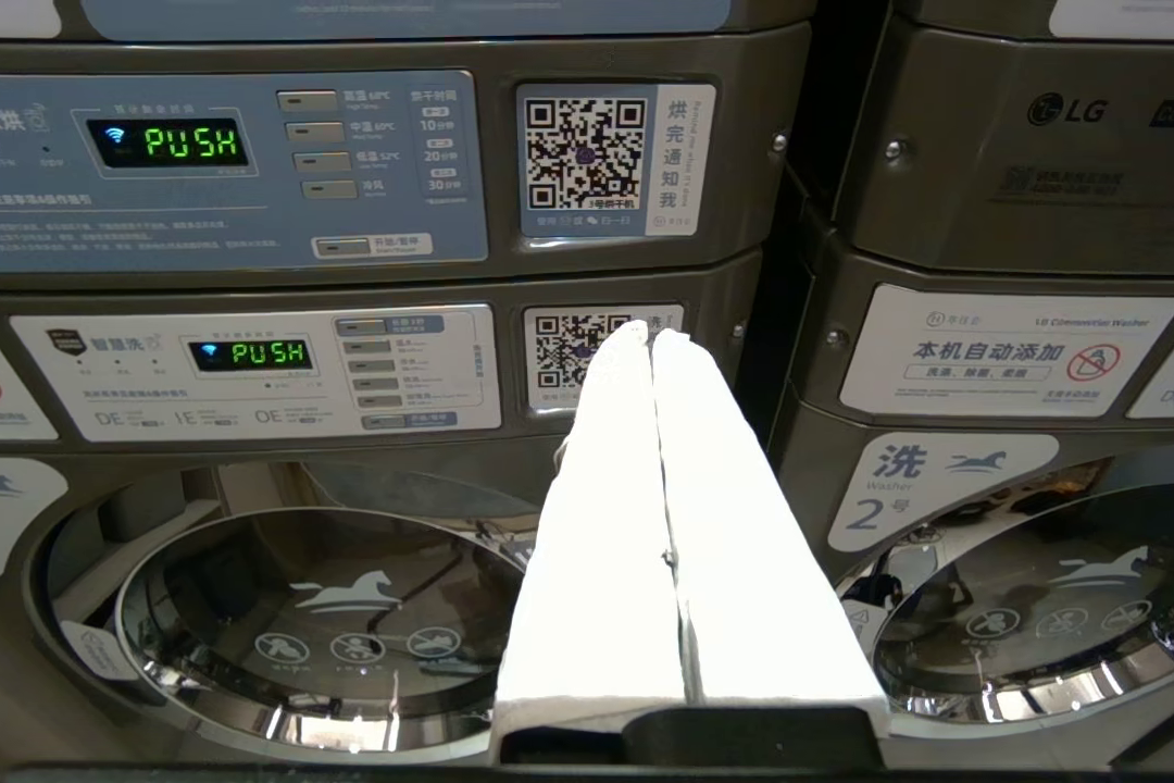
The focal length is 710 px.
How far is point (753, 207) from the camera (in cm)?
41.6
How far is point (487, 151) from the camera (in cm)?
36.3
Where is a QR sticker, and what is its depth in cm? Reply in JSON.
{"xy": [586, 132], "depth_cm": 36.4}
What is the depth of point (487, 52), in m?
0.330
